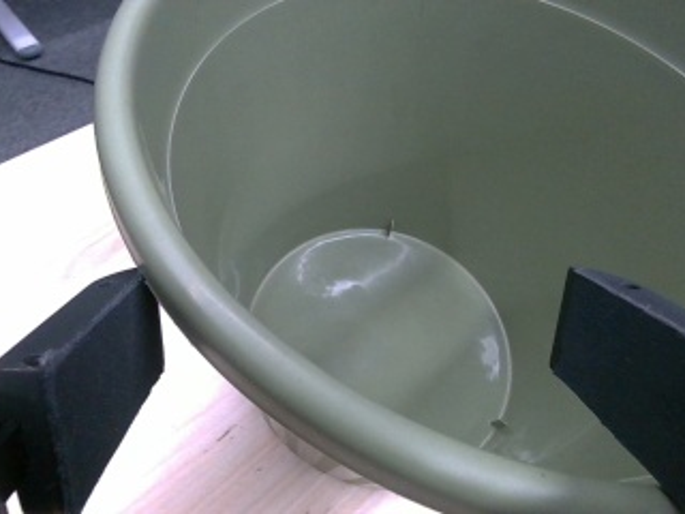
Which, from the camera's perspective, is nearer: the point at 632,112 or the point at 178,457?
the point at 632,112

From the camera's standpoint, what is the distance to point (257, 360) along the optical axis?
2.84 inches

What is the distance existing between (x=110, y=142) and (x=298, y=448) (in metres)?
0.206

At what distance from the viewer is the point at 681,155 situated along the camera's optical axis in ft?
0.609

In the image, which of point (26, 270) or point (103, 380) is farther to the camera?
point (26, 270)

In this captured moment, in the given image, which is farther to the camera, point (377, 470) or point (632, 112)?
point (632, 112)

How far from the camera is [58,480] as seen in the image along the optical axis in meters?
0.061

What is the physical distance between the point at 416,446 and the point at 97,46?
1743 mm

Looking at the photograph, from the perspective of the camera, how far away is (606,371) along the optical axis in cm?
8.6

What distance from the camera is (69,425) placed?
0.206 feet

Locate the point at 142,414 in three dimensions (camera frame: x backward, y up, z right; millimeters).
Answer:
(-248, -86, -110)

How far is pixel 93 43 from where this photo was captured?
1.452 meters

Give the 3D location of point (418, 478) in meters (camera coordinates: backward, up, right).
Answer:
(-0.068, -0.032, 0.011)

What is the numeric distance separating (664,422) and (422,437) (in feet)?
0.127

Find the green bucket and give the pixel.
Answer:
[461,215]

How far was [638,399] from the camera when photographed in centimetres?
8.0

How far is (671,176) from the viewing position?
18.8cm
